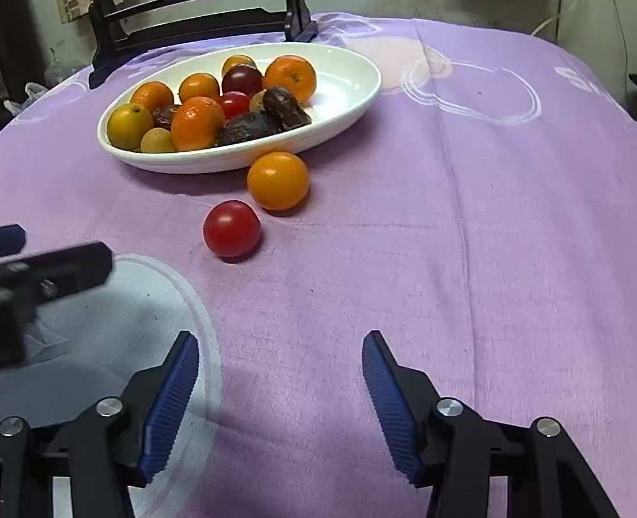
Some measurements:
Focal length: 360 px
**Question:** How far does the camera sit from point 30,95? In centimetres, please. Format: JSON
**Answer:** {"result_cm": 84.0}

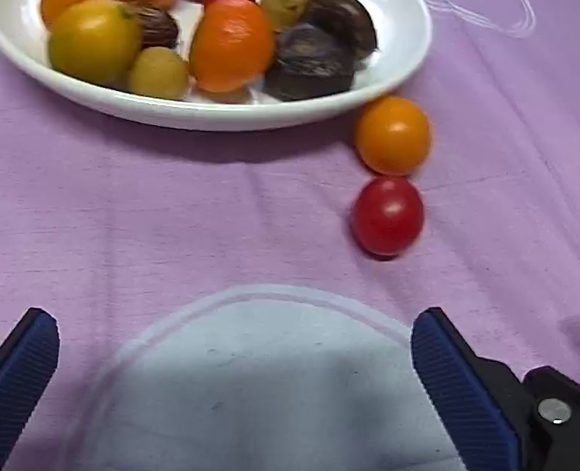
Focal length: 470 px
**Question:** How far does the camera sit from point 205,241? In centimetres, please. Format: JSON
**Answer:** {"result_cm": 17.5}

